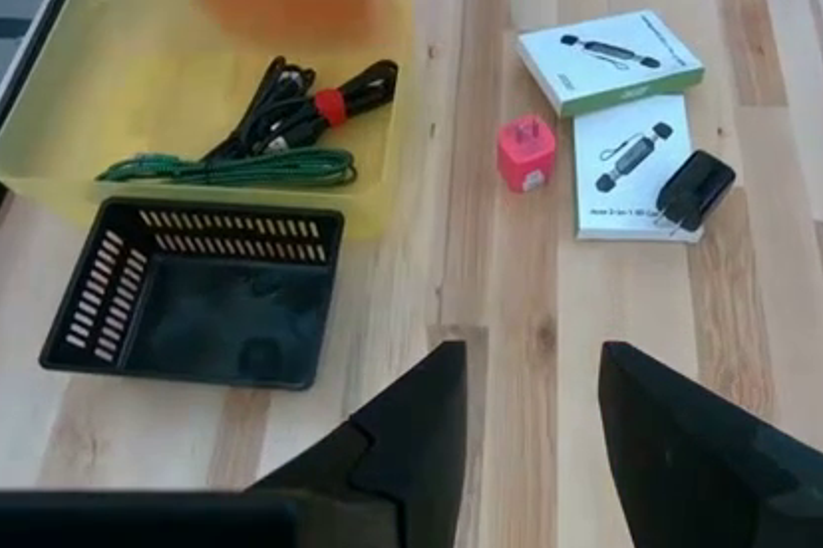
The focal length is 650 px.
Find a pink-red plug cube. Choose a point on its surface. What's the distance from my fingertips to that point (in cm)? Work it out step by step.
Where the fingertips would meet: pixel (539, 372), depth ≈ 11.0 cm
Pink-red plug cube: pixel (525, 137), depth ≈ 43.4 cm
Forward = object depth − fingertip depth = 43.4 − 11.0 = 32.4 cm
Right of the fingertips ≈ 2.1 cm
Down from the fingertips ≈ -10.1 cm
Distance = √(forward² + right² + down²) = √(32.4² + 2.1² + (-10.1)²) = 34.0 cm
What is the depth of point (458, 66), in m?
0.515
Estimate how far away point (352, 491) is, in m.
0.060
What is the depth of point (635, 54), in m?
0.483
